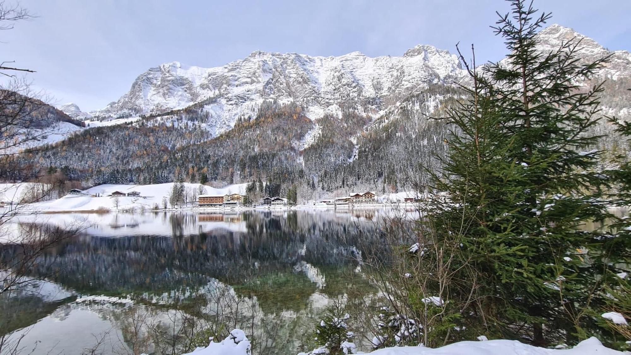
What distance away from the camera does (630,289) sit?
3672mm

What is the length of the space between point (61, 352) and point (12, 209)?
7.10m

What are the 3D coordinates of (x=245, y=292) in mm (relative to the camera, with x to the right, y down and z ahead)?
(-3889, 6396, 13703)

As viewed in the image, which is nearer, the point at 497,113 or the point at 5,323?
the point at 497,113

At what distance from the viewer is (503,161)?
16.3 feet

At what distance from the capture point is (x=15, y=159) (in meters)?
4.35

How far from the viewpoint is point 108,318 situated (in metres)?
11.2

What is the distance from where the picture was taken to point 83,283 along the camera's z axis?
16.2 metres

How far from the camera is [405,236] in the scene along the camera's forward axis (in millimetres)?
6184

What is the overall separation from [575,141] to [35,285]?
21212mm

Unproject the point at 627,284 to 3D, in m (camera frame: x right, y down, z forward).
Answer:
(4.79, 1.64, 3.80)

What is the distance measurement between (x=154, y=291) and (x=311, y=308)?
967 cm

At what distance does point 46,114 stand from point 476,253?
8.72 metres

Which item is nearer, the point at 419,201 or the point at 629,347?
the point at 629,347

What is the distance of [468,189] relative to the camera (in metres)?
5.09

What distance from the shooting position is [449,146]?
5.82 meters

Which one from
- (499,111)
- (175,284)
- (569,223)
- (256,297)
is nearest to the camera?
(569,223)

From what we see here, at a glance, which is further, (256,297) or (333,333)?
(256,297)

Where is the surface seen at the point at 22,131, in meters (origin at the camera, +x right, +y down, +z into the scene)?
(-5.31, -0.84, 4.48)

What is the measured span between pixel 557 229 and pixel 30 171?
1025cm

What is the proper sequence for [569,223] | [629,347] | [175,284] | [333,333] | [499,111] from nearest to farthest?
[629,347] → [569,223] → [499,111] → [333,333] → [175,284]

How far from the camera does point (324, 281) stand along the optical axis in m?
14.7

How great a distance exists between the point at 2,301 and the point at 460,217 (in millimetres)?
21312
